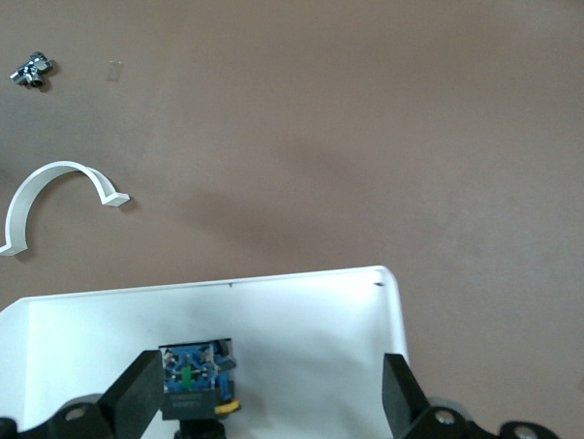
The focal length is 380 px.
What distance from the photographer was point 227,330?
0.764ft

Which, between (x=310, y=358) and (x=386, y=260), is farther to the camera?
(x=386, y=260)

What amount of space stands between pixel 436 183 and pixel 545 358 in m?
0.211

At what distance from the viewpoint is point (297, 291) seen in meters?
0.224

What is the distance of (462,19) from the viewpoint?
0.440 metres

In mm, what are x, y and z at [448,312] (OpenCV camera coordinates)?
(169, 100, 397)

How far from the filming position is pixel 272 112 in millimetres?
480

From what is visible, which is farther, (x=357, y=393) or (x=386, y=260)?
(x=386, y=260)

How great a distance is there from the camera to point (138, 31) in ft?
1.801

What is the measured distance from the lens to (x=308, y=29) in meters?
0.486

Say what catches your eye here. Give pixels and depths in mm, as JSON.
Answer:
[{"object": "button", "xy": [196, 375], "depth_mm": 207}, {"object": "drawer floor", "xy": [307, 329], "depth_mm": 221}]

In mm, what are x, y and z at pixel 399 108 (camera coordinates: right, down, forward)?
(128, -132, 442)

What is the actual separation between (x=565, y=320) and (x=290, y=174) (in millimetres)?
334

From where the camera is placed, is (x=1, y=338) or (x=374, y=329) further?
(x=1, y=338)

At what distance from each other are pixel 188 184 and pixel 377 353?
1.175 ft

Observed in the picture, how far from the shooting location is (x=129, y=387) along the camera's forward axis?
122 mm

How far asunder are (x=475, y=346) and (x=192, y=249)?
34.6cm

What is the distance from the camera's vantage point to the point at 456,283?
0.400m
